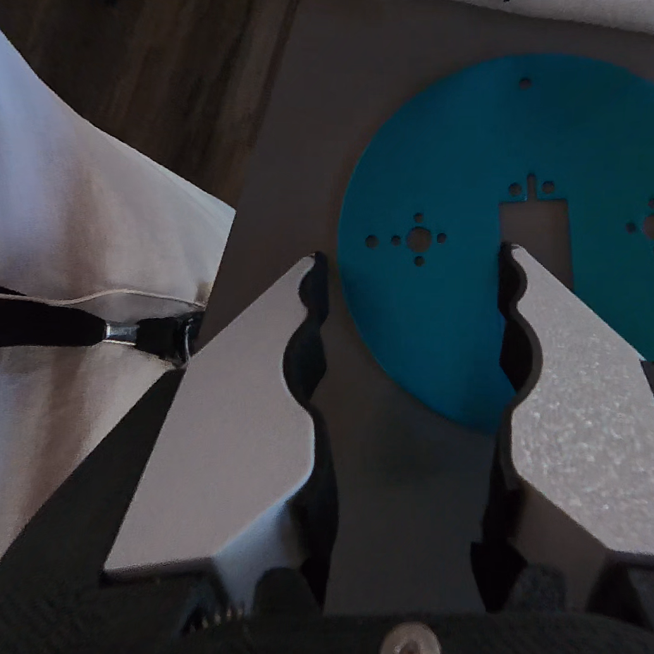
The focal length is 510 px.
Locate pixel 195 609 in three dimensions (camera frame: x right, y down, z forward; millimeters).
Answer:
(-14, 33, 65)

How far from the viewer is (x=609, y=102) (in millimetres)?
140

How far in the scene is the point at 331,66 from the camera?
172mm

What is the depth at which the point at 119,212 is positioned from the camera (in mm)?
249

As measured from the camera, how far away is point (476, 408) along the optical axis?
142mm

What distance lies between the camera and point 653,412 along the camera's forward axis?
75mm

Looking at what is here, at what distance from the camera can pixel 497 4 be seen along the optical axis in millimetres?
154

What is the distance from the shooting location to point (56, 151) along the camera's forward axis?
23.3cm

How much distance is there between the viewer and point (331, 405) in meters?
0.157

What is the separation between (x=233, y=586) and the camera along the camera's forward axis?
70mm
